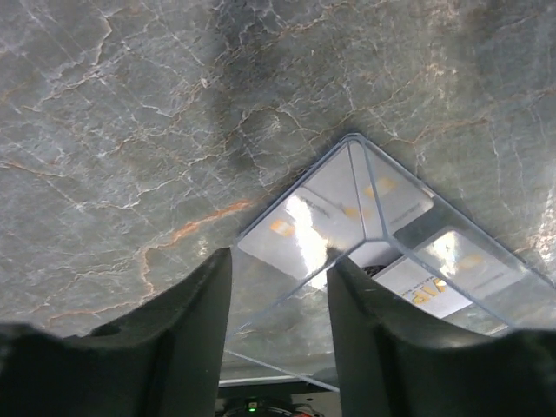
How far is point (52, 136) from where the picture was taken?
Looks like 16.6 cm.
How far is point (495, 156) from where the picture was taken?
Looks like 16.5 cm.
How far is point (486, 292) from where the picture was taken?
Looks like 22.9 cm.
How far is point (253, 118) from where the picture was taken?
Looks like 15.7 cm.
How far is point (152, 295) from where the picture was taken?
Looks like 24.8 cm.
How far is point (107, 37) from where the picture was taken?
Looks like 13.7 cm.
